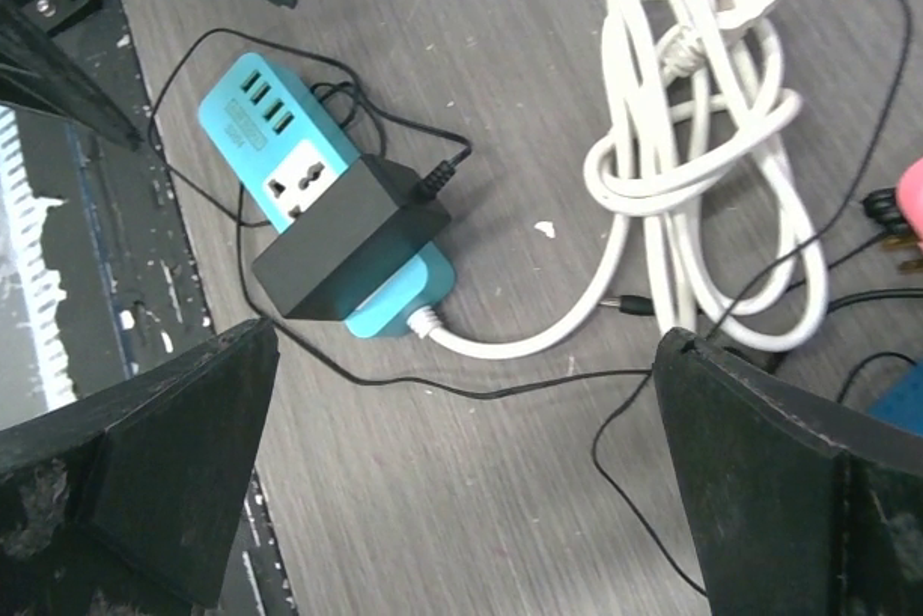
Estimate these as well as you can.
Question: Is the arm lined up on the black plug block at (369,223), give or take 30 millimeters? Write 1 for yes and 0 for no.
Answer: 0

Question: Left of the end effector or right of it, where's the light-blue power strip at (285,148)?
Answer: left

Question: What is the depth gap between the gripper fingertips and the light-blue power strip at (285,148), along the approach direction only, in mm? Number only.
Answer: 165

